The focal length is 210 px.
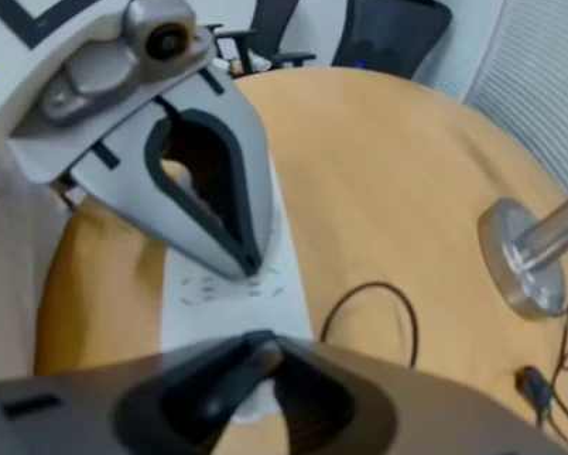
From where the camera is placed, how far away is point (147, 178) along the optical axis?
0.308 ft

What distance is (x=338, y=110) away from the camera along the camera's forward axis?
0.327m

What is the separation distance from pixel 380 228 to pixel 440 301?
8.6 cm

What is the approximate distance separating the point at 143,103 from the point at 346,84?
1.484 ft

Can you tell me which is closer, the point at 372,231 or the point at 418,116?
the point at 372,231

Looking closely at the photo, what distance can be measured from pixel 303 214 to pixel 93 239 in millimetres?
211

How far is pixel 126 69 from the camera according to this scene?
7.1 centimetres

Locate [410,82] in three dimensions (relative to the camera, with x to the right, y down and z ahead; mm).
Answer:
(356, -394, 485)

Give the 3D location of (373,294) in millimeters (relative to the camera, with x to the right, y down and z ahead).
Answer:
(72, 52, 160)

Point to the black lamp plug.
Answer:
(226, 392)

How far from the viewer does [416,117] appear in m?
0.354

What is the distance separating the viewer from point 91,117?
0.073m

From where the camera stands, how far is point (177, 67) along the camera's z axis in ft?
0.301

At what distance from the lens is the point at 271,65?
116.7cm

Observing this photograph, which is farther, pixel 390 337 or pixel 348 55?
pixel 348 55

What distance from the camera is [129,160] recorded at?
0.292 feet

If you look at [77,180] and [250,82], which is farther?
[250,82]

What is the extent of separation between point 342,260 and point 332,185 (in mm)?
87
